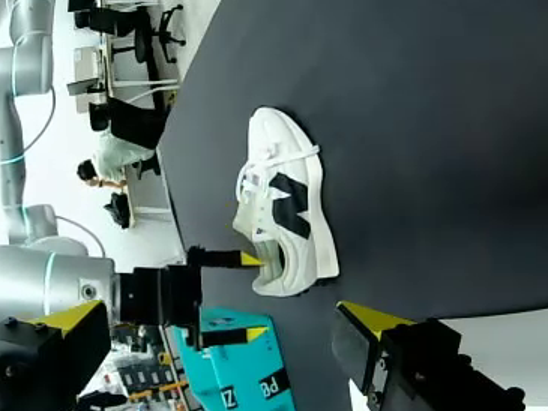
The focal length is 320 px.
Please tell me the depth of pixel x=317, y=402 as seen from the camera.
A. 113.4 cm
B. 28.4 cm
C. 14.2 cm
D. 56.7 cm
D
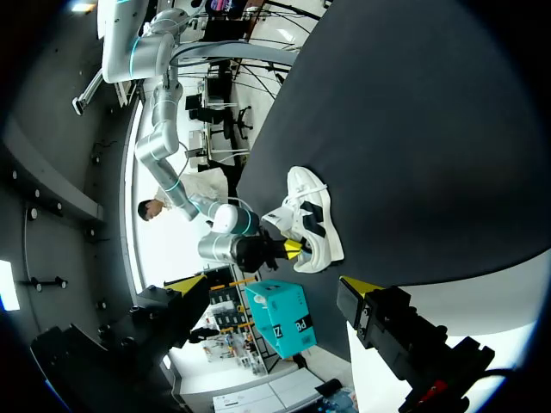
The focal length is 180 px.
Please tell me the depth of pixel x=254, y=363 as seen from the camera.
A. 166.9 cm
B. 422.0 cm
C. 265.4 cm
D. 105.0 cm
C
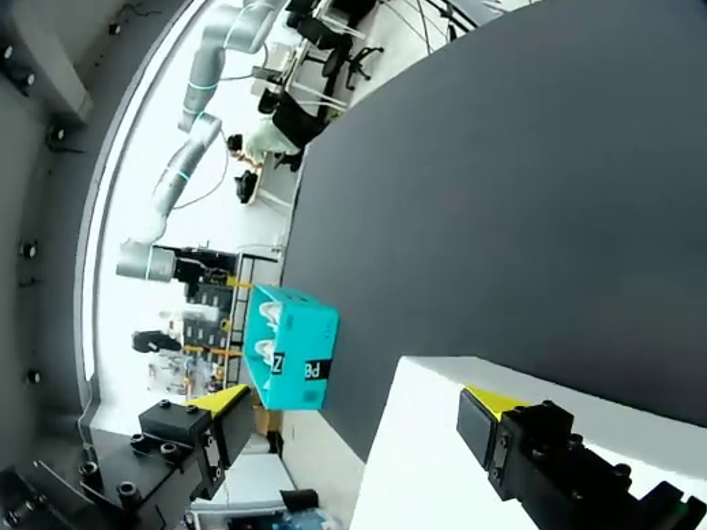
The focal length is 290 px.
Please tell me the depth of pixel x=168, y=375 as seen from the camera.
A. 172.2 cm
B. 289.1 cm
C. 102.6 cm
B
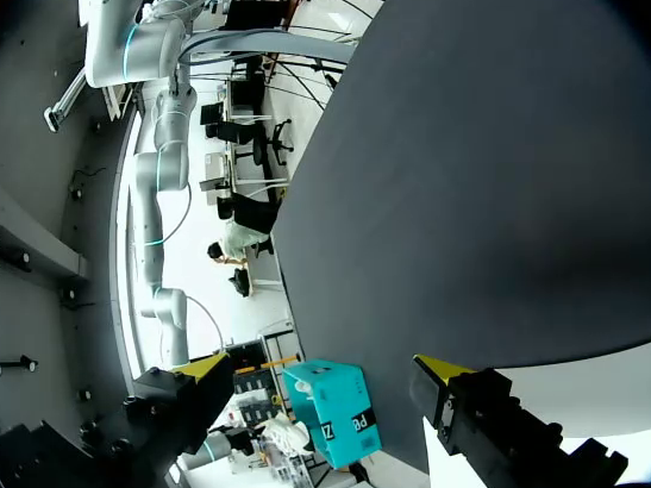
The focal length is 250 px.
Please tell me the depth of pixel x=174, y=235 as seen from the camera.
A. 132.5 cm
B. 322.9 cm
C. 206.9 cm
B
